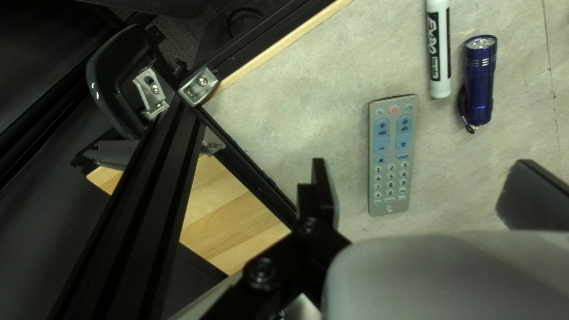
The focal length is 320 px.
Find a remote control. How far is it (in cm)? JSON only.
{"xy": [392, 155], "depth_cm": 33.6}
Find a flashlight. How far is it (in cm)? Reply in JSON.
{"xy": [479, 80], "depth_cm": 29.4}
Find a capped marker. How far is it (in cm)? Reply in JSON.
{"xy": [439, 53], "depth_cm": 27.9}
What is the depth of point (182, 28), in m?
1.102
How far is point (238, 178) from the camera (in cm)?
33.8
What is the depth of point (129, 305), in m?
0.141
